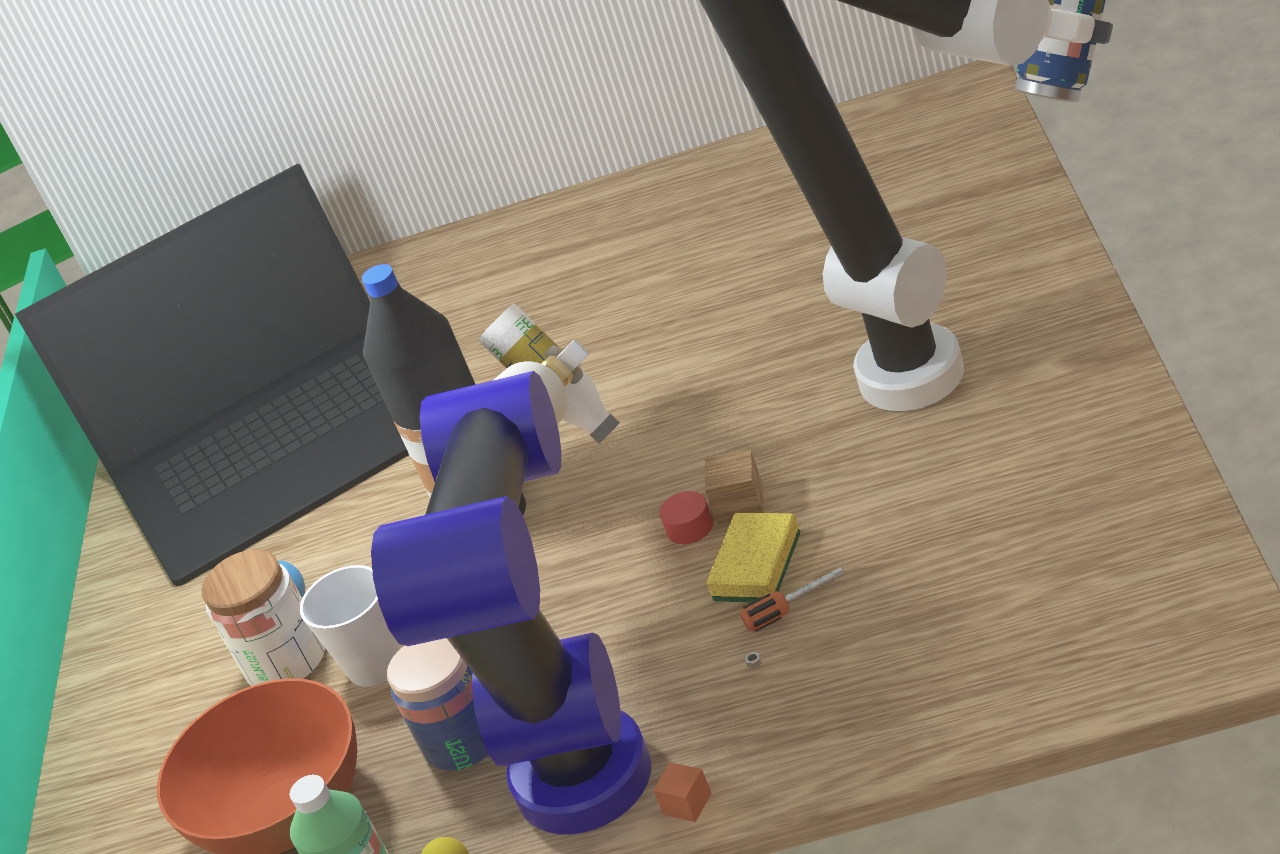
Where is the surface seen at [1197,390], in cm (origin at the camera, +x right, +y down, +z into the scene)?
(84.0, -5.5, 315.0)

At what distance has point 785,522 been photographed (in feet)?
6.44

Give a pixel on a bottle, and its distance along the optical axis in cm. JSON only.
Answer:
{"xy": [330, 821], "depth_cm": 171.2}

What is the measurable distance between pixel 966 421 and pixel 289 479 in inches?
29.11

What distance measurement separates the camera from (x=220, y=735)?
6.318 feet

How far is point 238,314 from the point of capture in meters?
2.38

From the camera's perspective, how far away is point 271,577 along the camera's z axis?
1.97 m

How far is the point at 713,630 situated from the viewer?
191.7 centimetres

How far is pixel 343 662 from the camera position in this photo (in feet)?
6.47

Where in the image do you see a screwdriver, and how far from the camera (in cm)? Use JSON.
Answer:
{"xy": [779, 603], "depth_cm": 189.0}

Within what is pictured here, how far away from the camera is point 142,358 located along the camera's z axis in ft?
7.72

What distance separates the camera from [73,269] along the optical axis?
4475 mm

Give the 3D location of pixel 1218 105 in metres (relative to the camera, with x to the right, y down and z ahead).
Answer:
(1.026, -0.570, 3.709)

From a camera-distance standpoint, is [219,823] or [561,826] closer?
[561,826]

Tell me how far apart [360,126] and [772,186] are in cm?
50.3

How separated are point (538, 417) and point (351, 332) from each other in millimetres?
661

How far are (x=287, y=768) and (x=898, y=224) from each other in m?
0.91

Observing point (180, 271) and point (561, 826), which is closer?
point (561, 826)

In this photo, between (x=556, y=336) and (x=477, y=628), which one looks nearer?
(x=477, y=628)
